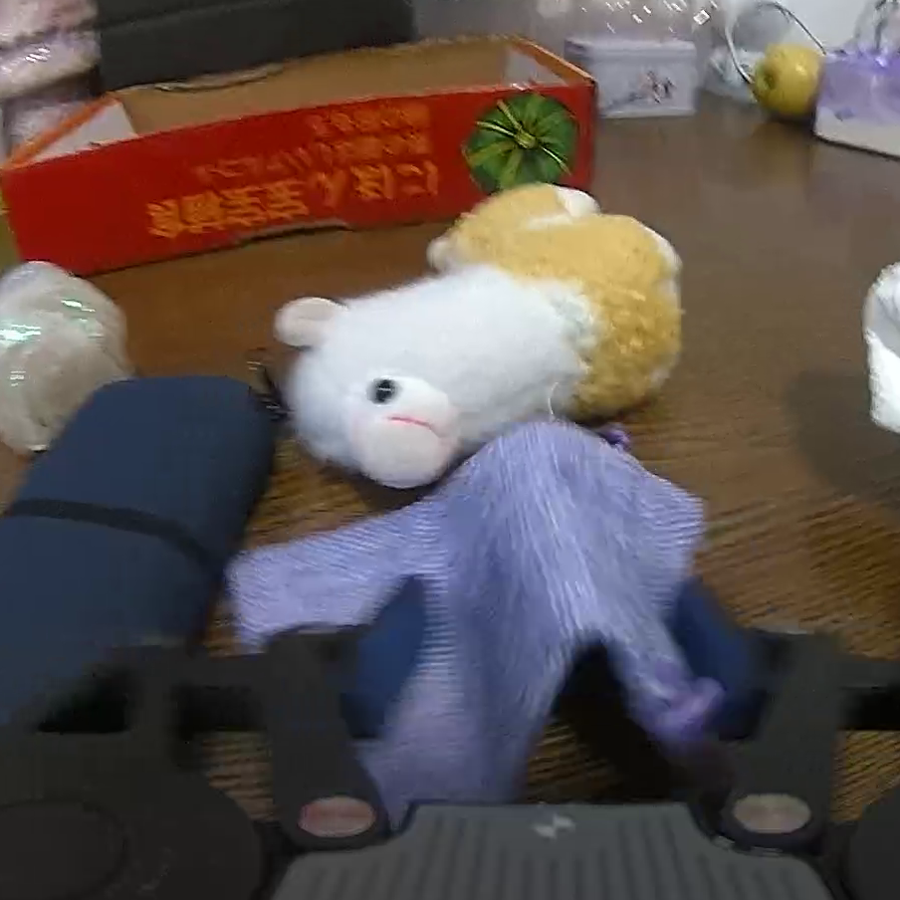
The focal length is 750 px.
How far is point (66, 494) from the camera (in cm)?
16.0
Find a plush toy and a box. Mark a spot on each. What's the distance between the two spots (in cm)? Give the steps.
Plush toy: at (551, 308), depth ≈ 19.6 cm
Box: at (401, 132), depth ≈ 35.1 cm
Difference in the image plane ≈ 13.8 cm
Depth difference = 35.1 − 19.6 = 15.5 cm
Distance = √(difference in the image plane² + depth difference²) = √(13.8² + 15.5²) = 20.8 cm
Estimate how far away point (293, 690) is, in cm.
8.2
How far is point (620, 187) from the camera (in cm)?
43.7
